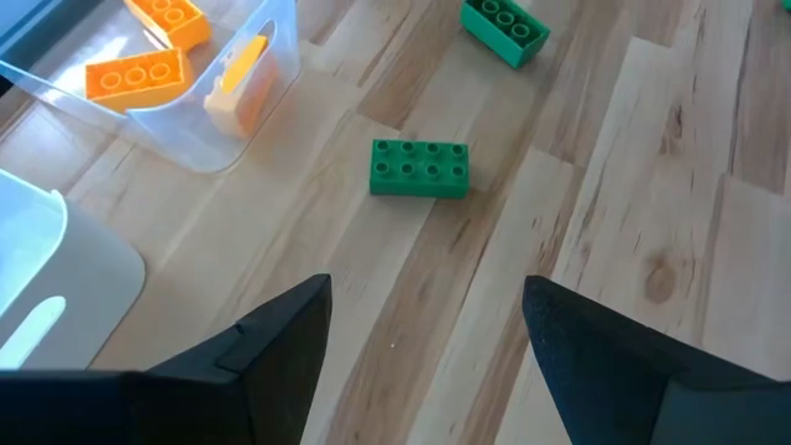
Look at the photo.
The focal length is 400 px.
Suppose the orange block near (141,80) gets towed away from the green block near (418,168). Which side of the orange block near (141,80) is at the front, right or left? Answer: Left
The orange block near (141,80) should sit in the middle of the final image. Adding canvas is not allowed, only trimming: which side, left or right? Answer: Right
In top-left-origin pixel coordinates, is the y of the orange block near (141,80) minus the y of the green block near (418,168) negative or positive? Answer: Negative
